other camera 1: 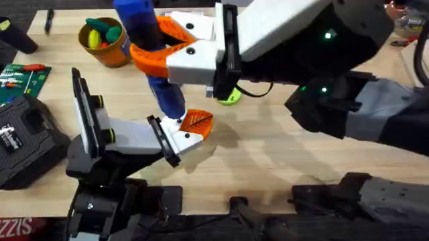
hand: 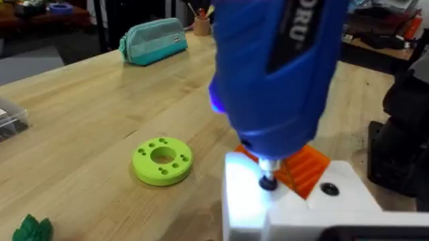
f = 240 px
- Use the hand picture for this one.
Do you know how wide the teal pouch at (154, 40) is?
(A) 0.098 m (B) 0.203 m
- A
